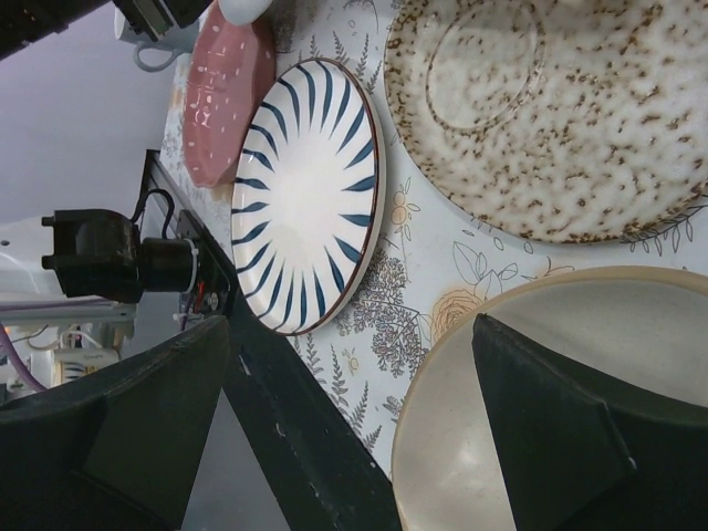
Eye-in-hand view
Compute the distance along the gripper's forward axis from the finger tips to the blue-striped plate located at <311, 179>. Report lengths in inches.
about 7.0 in
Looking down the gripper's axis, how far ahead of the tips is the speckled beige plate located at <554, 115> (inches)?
about 3.4 in
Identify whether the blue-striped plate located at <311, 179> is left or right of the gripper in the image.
left
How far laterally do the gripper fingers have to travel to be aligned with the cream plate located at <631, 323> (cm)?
right: 9.0 cm
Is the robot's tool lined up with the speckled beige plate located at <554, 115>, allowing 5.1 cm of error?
no
